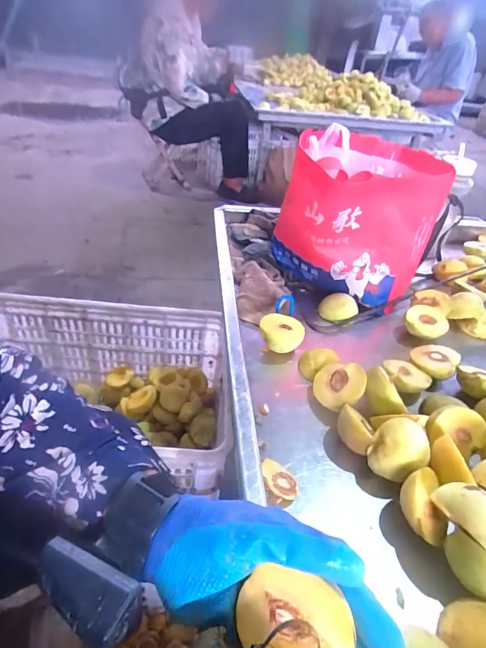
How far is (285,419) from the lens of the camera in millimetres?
463

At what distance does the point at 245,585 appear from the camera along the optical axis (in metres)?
0.22

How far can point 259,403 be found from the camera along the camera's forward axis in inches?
18.73

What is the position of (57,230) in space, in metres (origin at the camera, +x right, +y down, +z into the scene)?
(-0.757, -0.379, 1.549)

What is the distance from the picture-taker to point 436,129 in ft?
6.49

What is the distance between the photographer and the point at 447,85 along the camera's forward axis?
7.599ft

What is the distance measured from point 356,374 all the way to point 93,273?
1.16 m

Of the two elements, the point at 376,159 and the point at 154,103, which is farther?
the point at 154,103

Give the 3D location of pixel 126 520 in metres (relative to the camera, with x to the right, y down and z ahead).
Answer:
(-0.073, 0.123, 0.230)

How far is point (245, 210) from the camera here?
2.728 ft

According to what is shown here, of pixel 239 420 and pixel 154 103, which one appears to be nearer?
pixel 239 420

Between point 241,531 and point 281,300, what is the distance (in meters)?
0.43

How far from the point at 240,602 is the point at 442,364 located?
0.43 meters

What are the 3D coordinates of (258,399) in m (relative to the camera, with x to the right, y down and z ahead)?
(0.020, 0.098, 0.482)

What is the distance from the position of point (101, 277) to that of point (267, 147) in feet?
3.59

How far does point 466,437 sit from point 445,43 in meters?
2.49

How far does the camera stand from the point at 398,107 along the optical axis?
1894 millimetres

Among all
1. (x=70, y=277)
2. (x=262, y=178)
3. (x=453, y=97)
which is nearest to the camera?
(x=70, y=277)

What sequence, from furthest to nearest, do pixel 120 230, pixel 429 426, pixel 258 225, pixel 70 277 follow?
1. pixel 120 230
2. pixel 70 277
3. pixel 258 225
4. pixel 429 426

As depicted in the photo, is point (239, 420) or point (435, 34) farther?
point (435, 34)

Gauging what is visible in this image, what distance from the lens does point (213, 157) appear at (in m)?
1.96

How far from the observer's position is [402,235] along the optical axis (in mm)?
592

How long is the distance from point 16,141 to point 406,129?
2.20 metres
